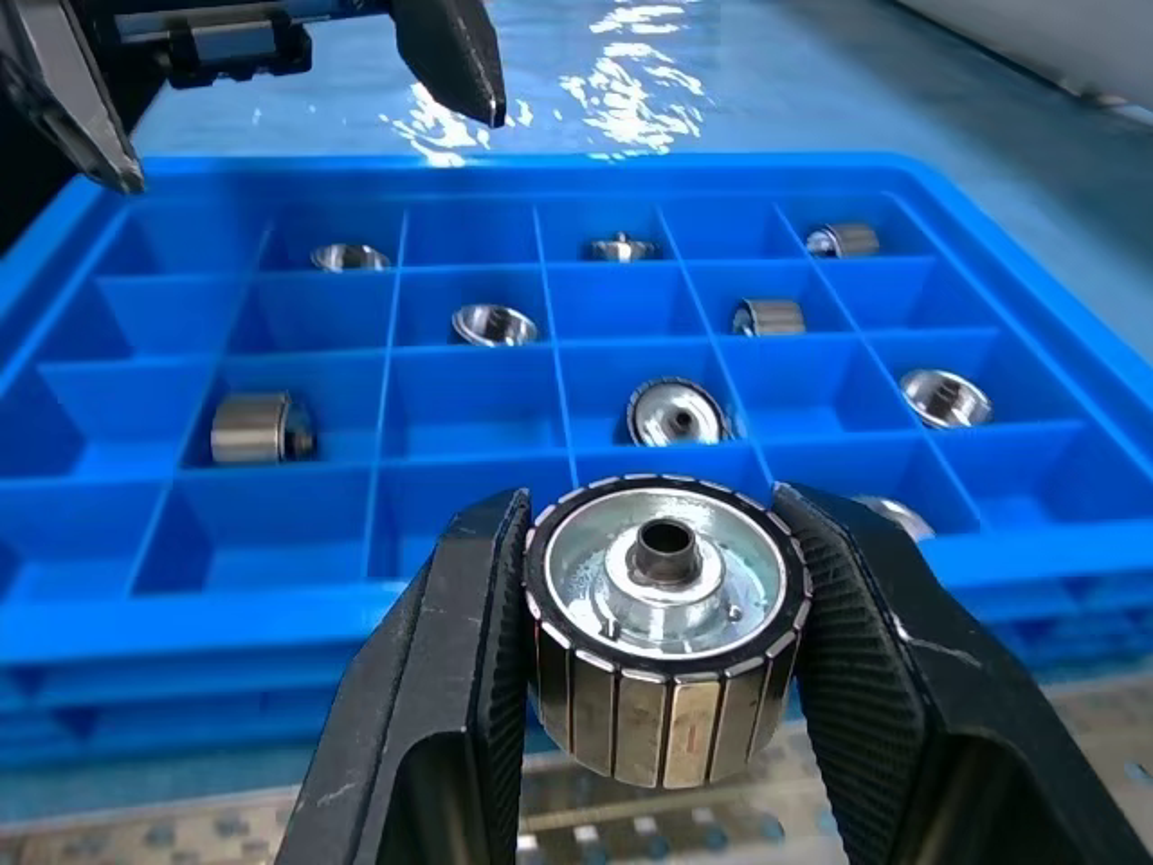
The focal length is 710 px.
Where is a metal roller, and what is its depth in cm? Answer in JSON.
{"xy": [663, 631], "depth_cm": 7.4}
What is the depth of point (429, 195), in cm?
29.8
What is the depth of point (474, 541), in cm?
8.2
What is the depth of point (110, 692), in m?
0.141
